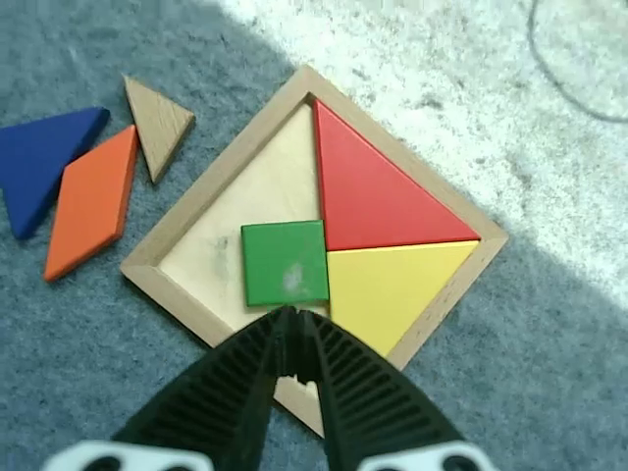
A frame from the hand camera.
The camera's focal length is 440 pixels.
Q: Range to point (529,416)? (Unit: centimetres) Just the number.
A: 19.6
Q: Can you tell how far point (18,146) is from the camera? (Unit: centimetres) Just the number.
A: 18.1
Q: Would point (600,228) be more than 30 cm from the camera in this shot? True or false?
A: False
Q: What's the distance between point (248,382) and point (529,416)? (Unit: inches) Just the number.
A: 6.1
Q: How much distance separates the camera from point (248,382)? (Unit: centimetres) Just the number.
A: 9.4
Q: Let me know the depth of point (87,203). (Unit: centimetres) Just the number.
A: 18.3
